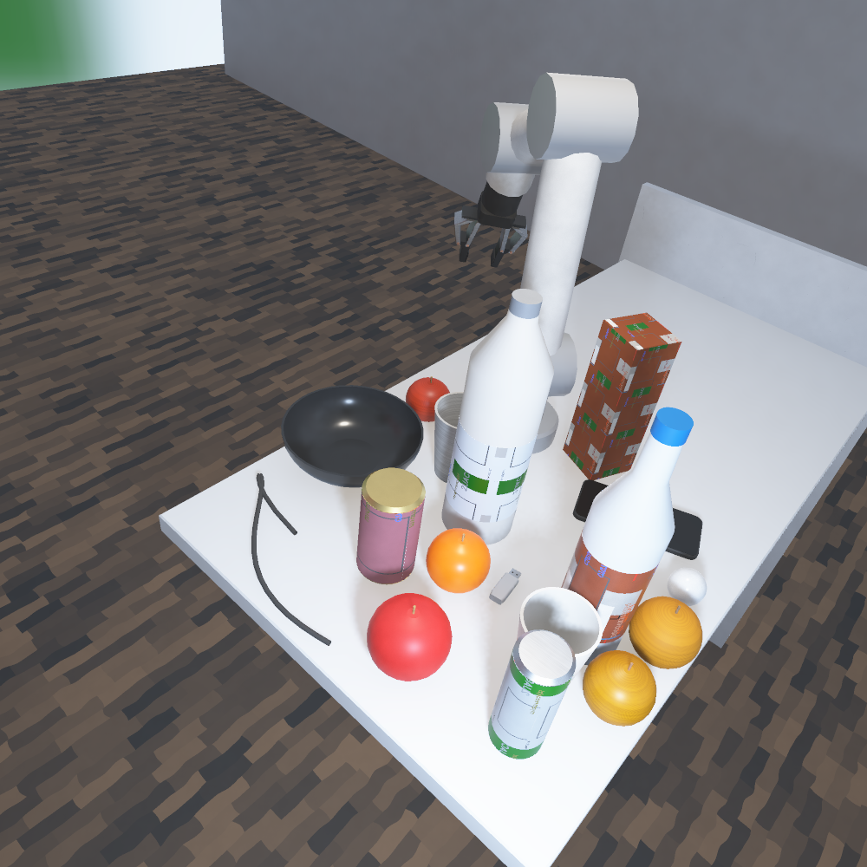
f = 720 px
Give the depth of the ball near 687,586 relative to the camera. 79.7 cm
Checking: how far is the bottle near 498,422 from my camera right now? 73.6 cm
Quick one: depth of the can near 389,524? 72.9 cm
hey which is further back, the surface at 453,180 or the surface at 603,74 the surface at 453,180
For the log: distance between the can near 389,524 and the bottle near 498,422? 15.2 cm
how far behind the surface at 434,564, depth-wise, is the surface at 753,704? 91.5 cm
